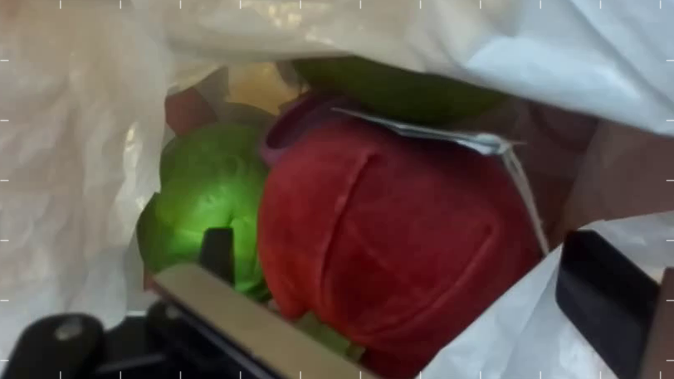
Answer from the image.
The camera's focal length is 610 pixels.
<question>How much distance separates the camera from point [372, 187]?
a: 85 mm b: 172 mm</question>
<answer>b</answer>
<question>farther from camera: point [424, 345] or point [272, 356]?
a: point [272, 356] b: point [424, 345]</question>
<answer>b</answer>
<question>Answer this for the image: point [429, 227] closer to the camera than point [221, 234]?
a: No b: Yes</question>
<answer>a</answer>
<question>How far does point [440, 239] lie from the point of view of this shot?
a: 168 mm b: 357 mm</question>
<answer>a</answer>
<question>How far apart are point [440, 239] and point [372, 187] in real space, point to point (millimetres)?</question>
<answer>23 mm</answer>
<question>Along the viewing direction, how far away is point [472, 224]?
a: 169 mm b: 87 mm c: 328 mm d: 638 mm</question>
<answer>a</answer>
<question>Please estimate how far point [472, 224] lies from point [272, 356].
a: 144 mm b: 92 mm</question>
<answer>b</answer>
